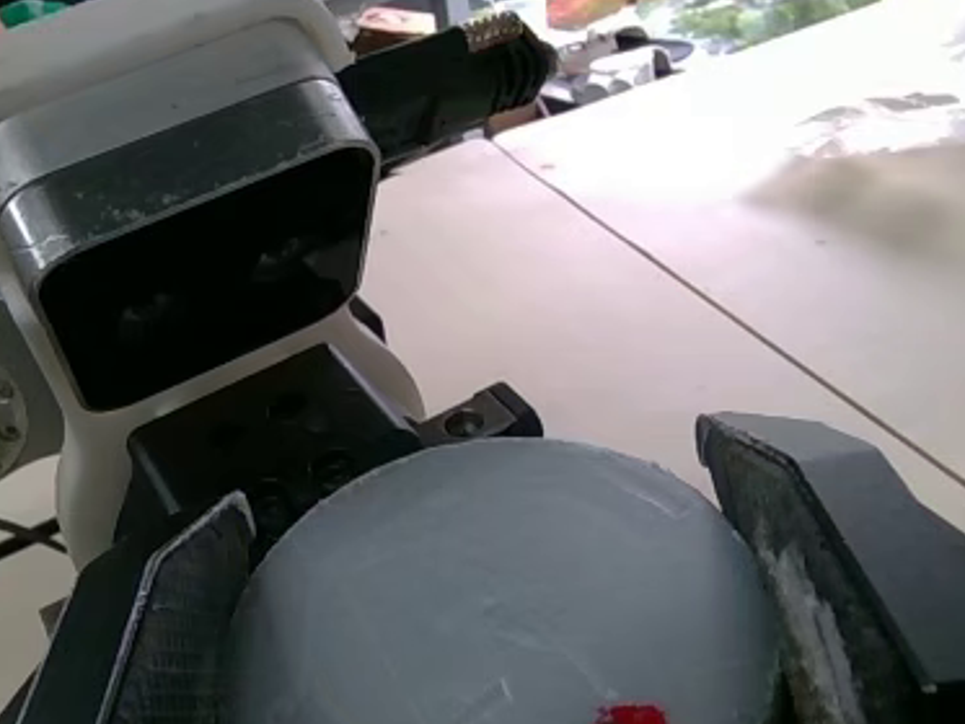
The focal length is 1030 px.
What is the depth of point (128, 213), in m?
0.103
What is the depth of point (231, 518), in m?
0.103
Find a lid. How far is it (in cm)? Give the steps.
Pixel: (503, 683)
Opposite edges: (227, 703), (780, 686)
Size in the image = √((780 - 227)² + (703 - 686)²) = 553 px
Real size ≈ 4.4 cm
Depth = focal length · real size / size in the image = 1030 · 4.4 / 553 = 8.2 cm
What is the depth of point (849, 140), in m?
0.545
